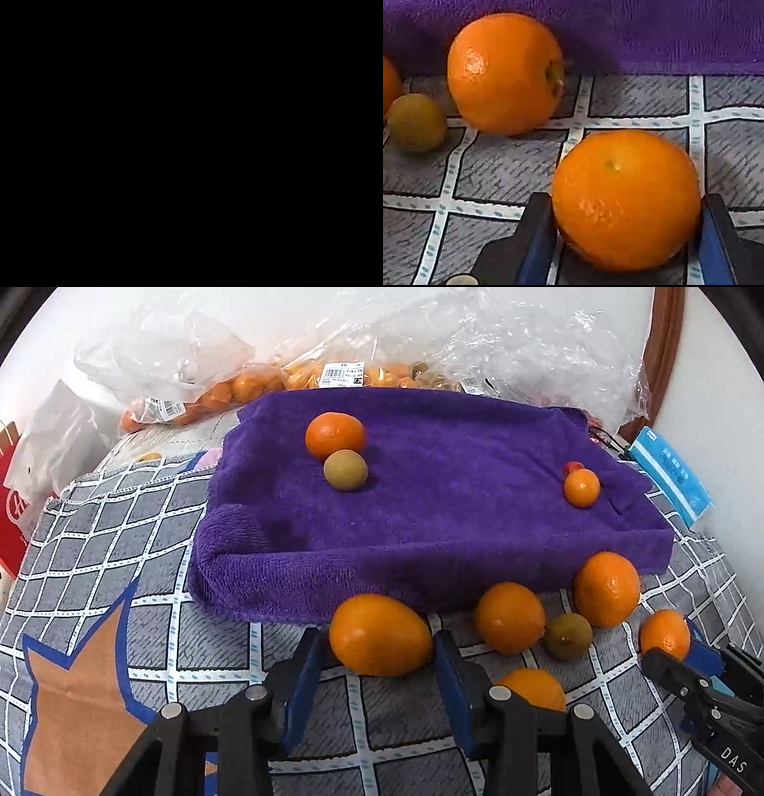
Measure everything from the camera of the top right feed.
Input: Estimate the large orange at 506,73's real width, not how big it looks in the image.
Output: It's about 4.0 cm across.
Input: Quick check: how far is the round orange at 626,199 from the large orange at 506,73?
Output: Looks like 5.9 cm.
